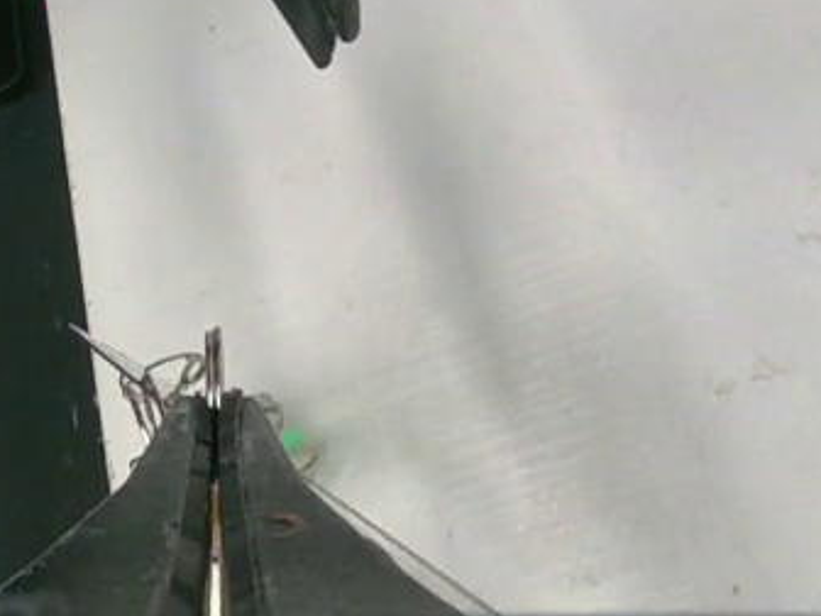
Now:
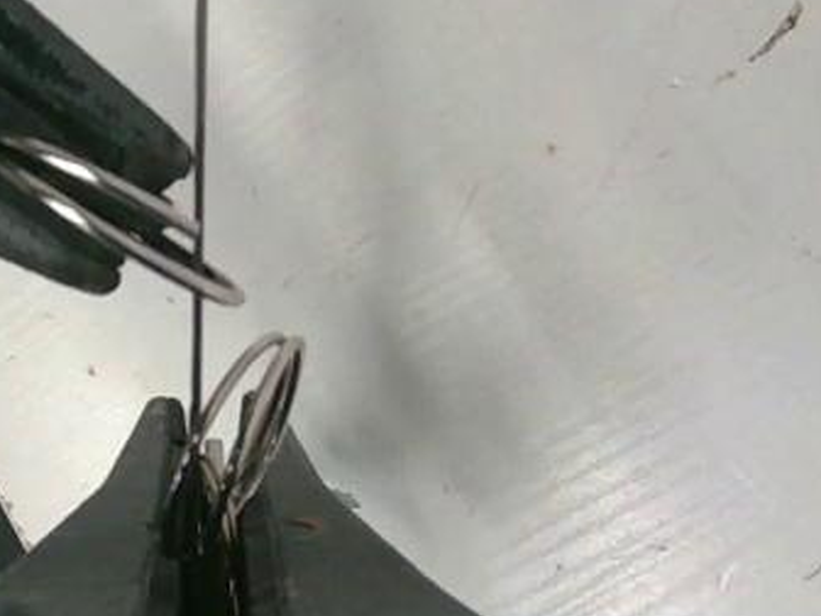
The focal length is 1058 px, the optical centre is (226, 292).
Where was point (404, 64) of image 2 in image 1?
[615, 465]
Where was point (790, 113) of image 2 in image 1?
out of view
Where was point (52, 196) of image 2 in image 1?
moved
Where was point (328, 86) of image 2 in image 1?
[541, 462]
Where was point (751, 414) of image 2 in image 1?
out of view
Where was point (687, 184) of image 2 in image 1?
out of view
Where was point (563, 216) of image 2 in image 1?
out of view
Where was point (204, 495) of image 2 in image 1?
on the gripper
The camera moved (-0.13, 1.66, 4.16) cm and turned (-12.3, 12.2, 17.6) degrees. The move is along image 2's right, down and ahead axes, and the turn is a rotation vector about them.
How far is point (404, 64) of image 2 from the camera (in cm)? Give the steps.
In image 1: (615, 465)
Lens distortion: small
Without the rotation = (615, 465) rotated by (12.3, -12.2, -17.6) degrees = (375, 151)
Disparity in y = 151 − 64 = 87 px
Pixels from centre = 151 − 292 = -141 px
Depth = (focal length × move down − pixels from centre × move ahead) ÷ disparity = (1058 × 1.66 − (-141) × 4.16) ÷ 87 = (1756.28 − (-586.56)) ÷ 87 = 2342.84 ÷ 87 = 26.9 cm
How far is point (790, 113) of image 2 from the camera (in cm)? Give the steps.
In image 1: out of view, so can't triangulate
Depth by eye ≈ 25.0 cm
